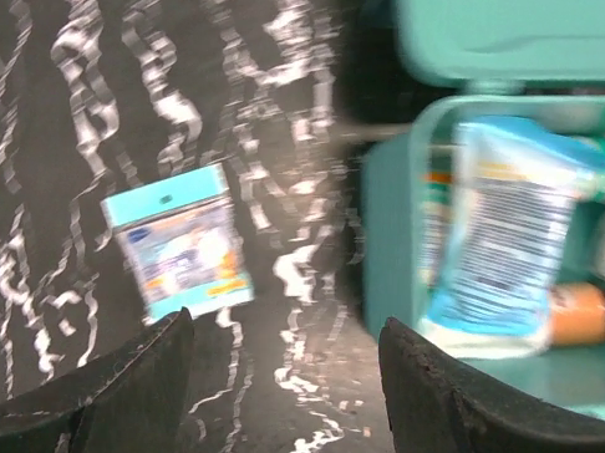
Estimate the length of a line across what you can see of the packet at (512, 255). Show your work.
Physical size ≈ 14.7 cm
Edge pixels: (494, 357), (536, 123)
Size in the image = √((536 − 494)² + (357 − 123)²) = 238 px
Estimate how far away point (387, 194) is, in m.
0.27
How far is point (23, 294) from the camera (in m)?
0.34
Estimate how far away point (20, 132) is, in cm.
32.4
